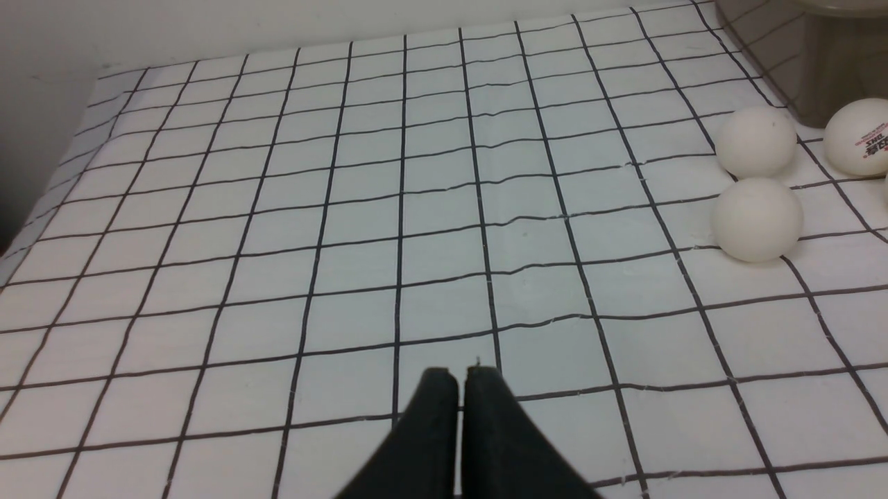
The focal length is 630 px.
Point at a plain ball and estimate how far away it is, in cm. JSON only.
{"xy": [757, 213], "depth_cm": 27.3}
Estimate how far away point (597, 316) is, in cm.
27.6
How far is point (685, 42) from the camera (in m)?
0.445
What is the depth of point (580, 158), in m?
0.363
